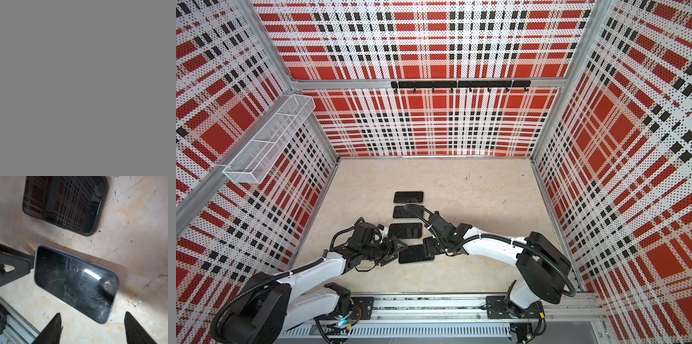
1. In image space from the wrist cam, does the gripper go up or down toward the black case located at <66, 203>?
1) down
2) up
2) up
2. Please estimate how far the black case located at <66, 203> lies ahead of the gripper tips along its pointing axis.
1) 10.5 cm
2) 6.6 cm
1) 10.5 cm
3. Relative to my fingertips, how far to the side is the black case located at <66, 203>?
1) left by 3.5 cm
2) right by 3.5 cm
1) left by 3.5 cm
